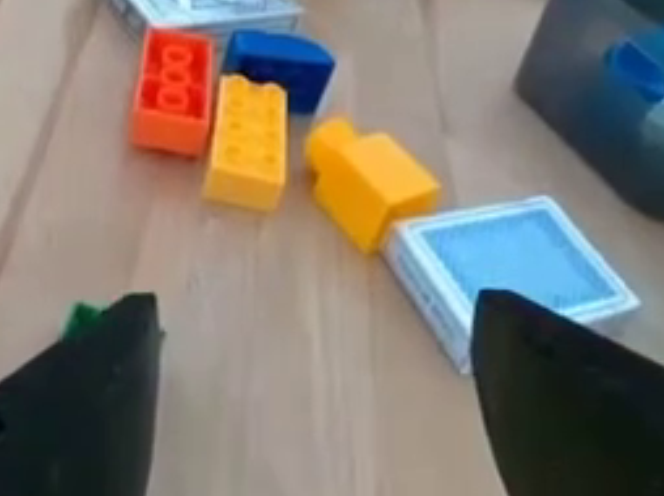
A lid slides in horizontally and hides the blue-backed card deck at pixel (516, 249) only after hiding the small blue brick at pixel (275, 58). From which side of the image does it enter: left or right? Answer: left
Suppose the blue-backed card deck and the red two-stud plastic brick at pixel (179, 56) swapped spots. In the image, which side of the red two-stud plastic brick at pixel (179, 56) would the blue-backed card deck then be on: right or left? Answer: left
